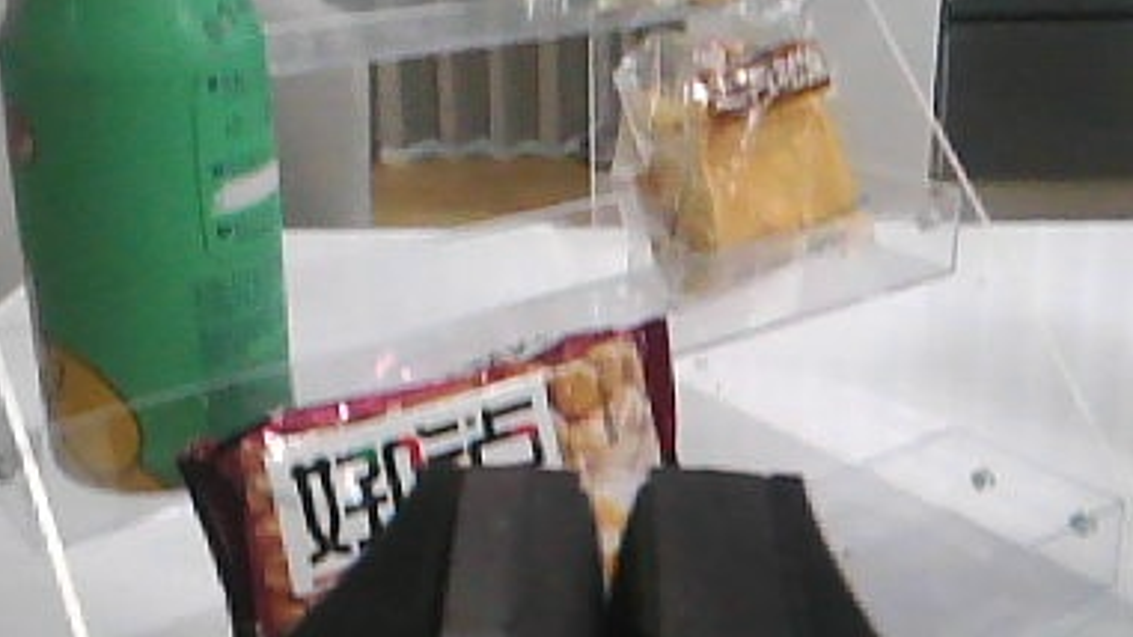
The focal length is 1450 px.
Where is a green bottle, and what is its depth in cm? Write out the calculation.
Pixel: (132, 66)
Edge pixels: (0, 72), (263, 41)
Apparent span = sqrt((263 - 0)^2 + (72 - 41)^2) = 265 px
Actual span ≈ 6.2 cm
Distance from the camera = focal length * actual span / apparent span = 1450 * 6.2 / 265 = 33.9 cm
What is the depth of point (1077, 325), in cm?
76.7
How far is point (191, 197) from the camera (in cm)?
36.2
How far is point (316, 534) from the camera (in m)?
0.351
